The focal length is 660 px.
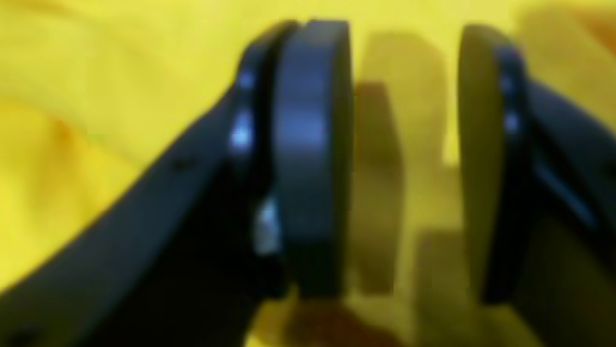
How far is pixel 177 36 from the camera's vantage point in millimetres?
148

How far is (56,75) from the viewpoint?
5.84 inches

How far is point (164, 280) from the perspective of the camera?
0.239 feet

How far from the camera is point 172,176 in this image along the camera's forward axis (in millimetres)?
84

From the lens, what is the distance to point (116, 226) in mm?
76

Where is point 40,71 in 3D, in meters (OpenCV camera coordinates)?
(-0.057, -0.023, 0.149)

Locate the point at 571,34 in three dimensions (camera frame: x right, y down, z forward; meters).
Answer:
(0.059, -0.031, 0.139)

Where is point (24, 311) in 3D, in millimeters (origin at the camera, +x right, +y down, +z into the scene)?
(-26, 12, 66)

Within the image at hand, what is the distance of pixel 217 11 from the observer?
0.149 metres

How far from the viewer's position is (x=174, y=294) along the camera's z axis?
2.99 inches

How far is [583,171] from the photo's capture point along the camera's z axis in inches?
3.00

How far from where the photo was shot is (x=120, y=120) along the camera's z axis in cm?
14.8
